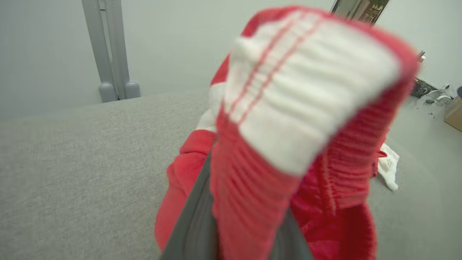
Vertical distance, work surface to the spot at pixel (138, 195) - 0 mm
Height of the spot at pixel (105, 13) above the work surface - 76 mm
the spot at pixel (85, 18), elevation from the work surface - 62 mm
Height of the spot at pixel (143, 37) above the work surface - 23 mm
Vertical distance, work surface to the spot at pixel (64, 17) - 65 mm
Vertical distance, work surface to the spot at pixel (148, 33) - 33 mm
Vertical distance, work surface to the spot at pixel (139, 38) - 17 mm
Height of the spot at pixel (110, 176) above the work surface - 0 mm
